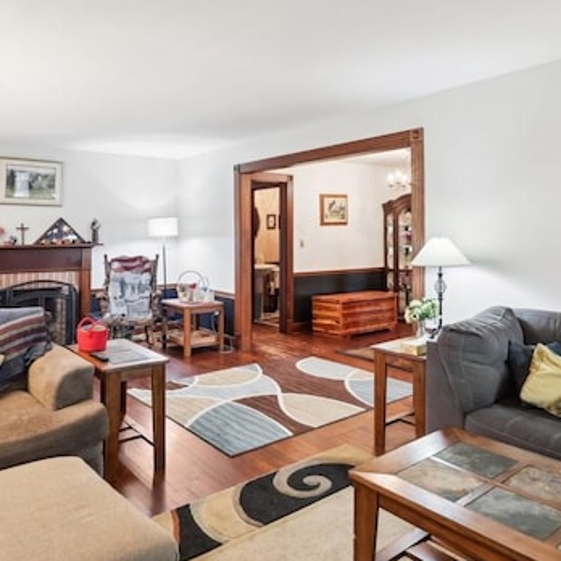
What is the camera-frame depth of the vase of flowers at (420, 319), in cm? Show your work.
Opposite edges: (427, 298), (427, 338)
Actual size parallel to the image plane ≈ 26.6 cm
Size in pixels = 338 - 298 = 40 px
Focal length ≈ 510 px
Distance from the camera = focal length * actual size / size in pixels = 510 * 26.6 / 40 = 339.1 cm
